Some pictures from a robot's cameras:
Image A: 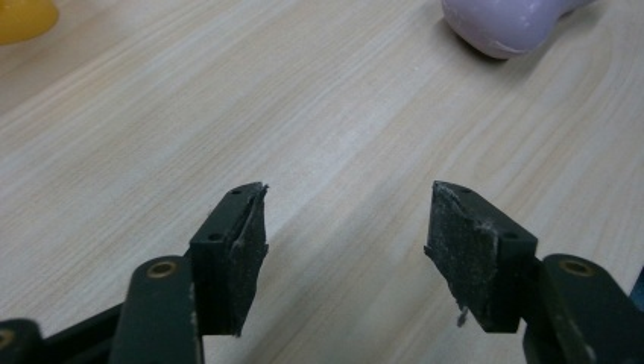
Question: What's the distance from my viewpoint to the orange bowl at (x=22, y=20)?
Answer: 14.7 centimeters

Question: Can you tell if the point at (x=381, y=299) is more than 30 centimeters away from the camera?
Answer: no

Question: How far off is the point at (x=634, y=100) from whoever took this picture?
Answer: 16.6 centimeters

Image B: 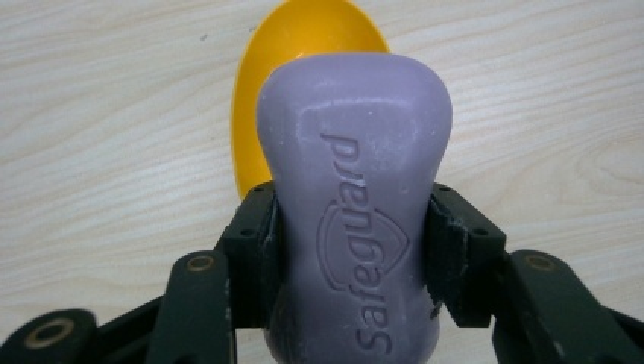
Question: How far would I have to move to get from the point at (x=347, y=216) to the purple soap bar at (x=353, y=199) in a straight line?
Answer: 0.4 centimeters

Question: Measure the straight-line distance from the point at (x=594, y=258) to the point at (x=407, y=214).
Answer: 18.9 centimeters

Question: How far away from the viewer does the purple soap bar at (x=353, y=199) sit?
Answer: 7.8 centimeters

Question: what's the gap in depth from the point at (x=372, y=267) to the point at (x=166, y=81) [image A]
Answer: 2.7 centimeters

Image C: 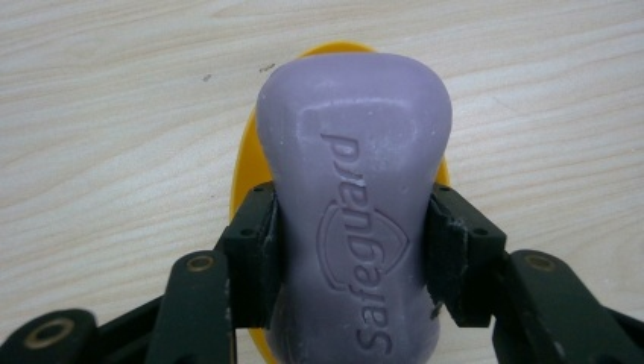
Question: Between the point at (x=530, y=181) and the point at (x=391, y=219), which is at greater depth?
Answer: the point at (x=530, y=181)

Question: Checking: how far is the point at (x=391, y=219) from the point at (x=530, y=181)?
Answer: 13.8 centimeters

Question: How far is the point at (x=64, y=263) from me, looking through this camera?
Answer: 16.9 centimeters

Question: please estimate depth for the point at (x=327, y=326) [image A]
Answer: 11.0 centimeters

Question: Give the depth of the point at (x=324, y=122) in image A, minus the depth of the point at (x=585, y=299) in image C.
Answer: 8.9 centimeters

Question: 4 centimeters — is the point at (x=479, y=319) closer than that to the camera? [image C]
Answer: no

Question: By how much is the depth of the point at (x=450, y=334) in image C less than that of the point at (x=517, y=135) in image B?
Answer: 4.2 centimeters

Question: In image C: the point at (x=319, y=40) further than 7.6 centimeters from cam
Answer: yes

